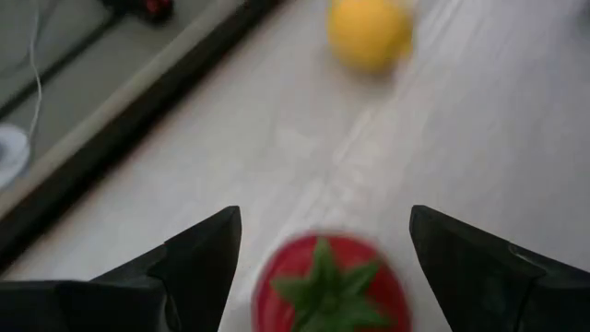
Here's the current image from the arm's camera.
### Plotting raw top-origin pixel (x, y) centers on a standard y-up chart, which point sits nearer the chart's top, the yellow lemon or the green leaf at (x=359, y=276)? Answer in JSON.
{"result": "the green leaf"}

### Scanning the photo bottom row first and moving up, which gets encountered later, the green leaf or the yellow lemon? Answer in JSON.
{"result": "the yellow lemon"}

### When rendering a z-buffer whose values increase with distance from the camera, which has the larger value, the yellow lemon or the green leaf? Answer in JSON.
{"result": "the yellow lemon"}

